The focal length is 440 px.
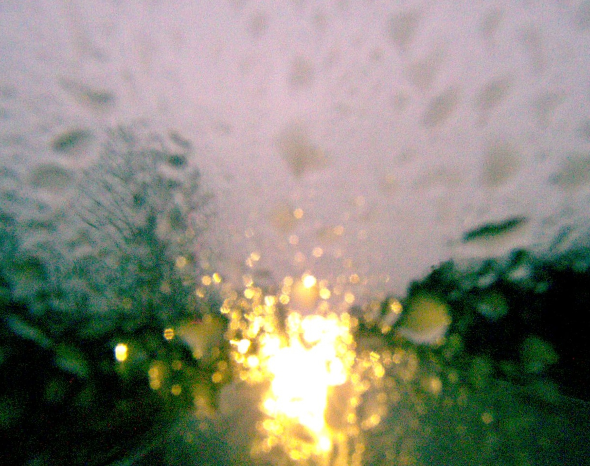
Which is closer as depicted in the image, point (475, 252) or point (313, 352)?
point (313, 352)

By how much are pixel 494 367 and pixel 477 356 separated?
2941 mm

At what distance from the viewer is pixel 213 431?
23.0 ft

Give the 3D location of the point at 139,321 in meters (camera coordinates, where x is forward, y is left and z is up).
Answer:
(25.99, 9.21, -5.24)

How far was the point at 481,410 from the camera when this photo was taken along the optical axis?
8.45m

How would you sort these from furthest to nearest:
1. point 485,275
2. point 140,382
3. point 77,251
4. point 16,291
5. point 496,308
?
1. point 77,251
2. point 16,291
3. point 485,275
4. point 496,308
5. point 140,382

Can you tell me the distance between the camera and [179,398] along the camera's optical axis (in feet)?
37.0

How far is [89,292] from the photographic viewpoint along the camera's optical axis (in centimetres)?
7369

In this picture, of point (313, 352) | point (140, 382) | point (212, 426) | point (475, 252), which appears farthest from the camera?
point (475, 252)

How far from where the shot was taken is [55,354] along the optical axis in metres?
30.5

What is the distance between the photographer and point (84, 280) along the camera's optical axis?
7236 cm

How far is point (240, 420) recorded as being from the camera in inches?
313

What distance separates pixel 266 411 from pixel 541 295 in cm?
1787

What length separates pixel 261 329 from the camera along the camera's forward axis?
197 ft

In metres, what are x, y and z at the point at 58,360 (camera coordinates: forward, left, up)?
(27.12, 14.94, -8.00)

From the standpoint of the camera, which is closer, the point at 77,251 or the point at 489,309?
the point at 489,309

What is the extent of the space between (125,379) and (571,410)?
13087mm

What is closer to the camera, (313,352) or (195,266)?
(313,352)

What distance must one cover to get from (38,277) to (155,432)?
6745cm

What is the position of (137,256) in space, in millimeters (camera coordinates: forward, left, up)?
(27980, 9697, -1533)

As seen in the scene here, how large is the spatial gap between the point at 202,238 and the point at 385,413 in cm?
2561

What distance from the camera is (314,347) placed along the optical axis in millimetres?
22909

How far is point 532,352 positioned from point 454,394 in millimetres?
9548
